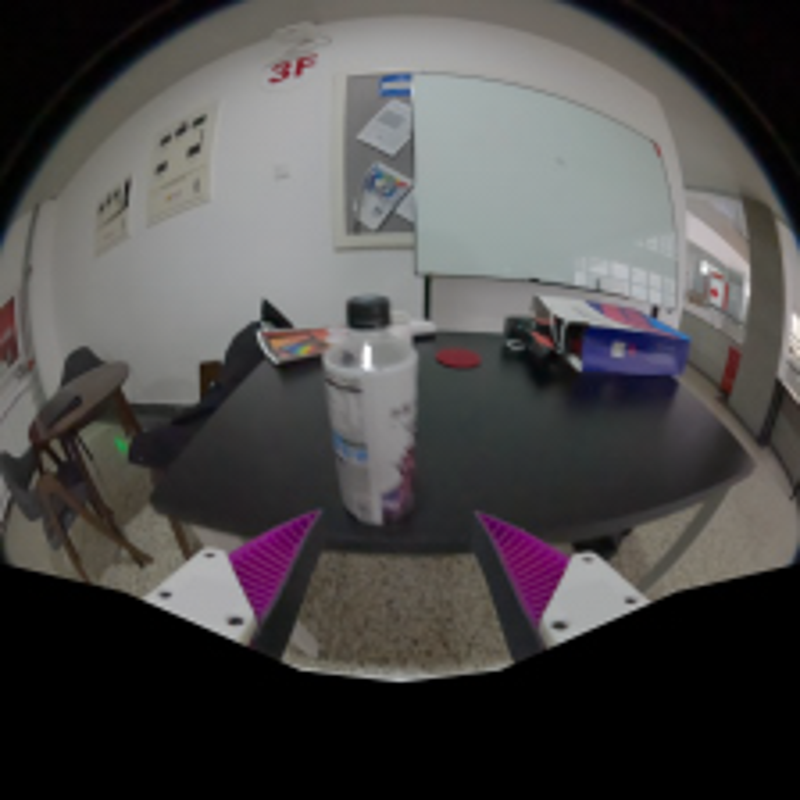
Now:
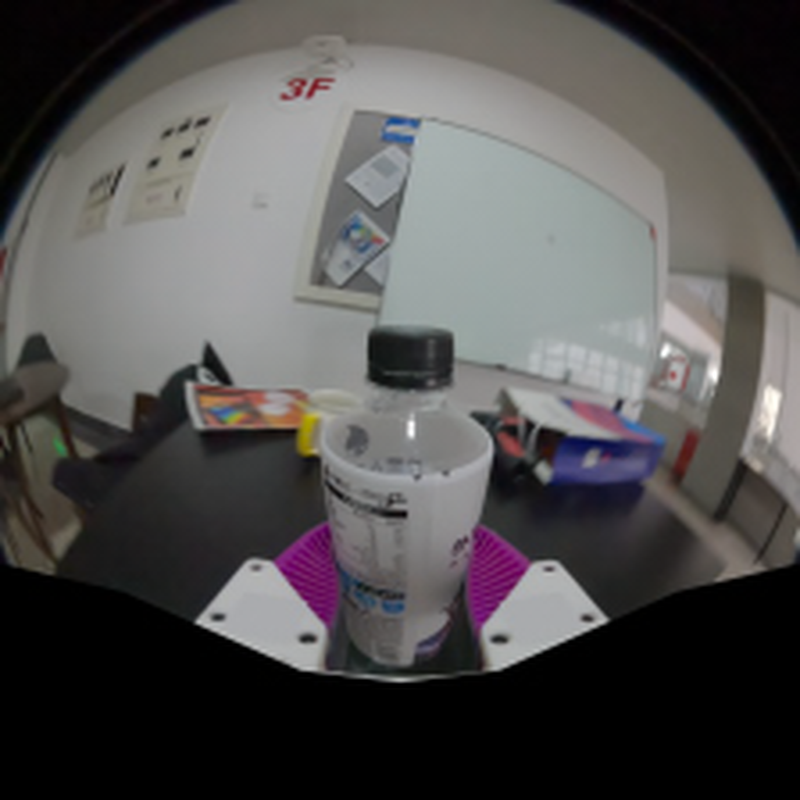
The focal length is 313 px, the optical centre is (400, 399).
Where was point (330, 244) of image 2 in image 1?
[357, 196]
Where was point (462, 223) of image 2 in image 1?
[473, 157]
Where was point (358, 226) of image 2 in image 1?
[380, 175]
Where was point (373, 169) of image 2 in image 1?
[380, 123]
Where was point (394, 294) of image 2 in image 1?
[425, 230]
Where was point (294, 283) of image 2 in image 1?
[332, 236]
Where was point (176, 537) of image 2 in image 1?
[272, 433]
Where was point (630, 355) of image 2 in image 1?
[656, 263]
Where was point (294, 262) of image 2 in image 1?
[327, 218]
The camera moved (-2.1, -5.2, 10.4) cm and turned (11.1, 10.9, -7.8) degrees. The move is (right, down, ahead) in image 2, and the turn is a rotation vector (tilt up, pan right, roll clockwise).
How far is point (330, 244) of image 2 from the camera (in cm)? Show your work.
Match in image 1: (357, 196)
Lens distortion: too large to triangulate
Depth ≈ 120.0 cm
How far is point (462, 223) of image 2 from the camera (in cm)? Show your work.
Match in image 1: (473, 157)
Lens distortion: too large to triangulate
Depth ≈ 88.2 cm
